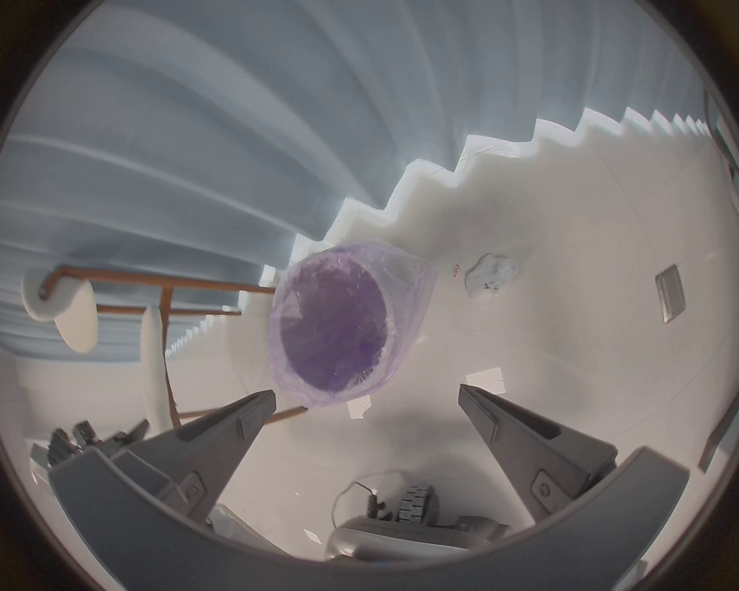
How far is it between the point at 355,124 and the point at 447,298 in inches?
16.69

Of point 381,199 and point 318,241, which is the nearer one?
point 381,199

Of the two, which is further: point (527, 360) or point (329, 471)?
point (329, 471)

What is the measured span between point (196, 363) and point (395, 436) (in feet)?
4.689

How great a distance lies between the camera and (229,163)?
0.963ft

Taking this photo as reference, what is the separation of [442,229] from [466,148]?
26.8 cm

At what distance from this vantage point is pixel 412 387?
0.476 m

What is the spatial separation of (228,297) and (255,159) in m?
0.647

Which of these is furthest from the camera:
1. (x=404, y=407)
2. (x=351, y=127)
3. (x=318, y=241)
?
(x=318, y=241)

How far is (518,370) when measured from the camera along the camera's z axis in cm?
36.6

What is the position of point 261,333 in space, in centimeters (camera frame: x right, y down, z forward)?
(-44.5, 15.4, 76.1)

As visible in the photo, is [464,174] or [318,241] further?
[318,241]

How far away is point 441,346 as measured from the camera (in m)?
0.454

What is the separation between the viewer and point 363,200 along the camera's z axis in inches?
19.65

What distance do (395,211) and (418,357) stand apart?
0.400 meters

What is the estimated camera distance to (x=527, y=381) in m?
0.353

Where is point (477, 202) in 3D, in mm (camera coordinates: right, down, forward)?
(273, -234, 434)

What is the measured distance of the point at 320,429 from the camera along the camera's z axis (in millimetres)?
591

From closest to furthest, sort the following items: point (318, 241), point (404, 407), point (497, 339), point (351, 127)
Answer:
point (351, 127) < point (497, 339) < point (404, 407) < point (318, 241)

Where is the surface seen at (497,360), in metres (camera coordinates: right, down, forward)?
(0.291, 0.145, 0.392)

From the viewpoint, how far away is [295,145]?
0.317 meters

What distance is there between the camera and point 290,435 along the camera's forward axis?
25.67 inches

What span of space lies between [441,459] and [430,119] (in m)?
0.790
